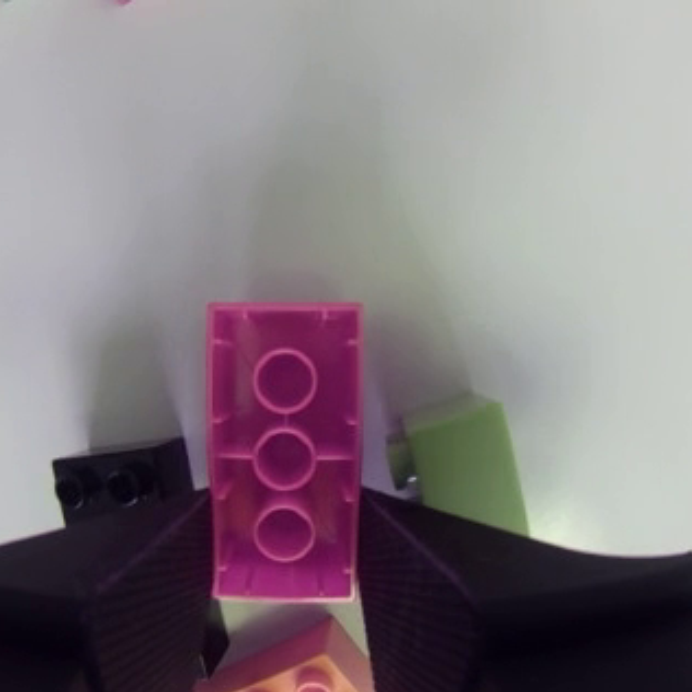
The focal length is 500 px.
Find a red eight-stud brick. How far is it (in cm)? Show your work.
Pixel: (285, 441)
Edges: (209, 453), (362, 453)
Size in pixels = 362 - 209 = 153 px
Real size ≈ 3.2 cm
Depth = focal length × real size / size in pixels = 500 × 3.2 / 153 = 10.5 cm
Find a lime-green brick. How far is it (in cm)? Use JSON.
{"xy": [465, 463], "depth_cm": 9.6}
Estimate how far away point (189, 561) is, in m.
0.09
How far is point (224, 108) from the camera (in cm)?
12.6
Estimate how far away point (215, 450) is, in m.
0.10
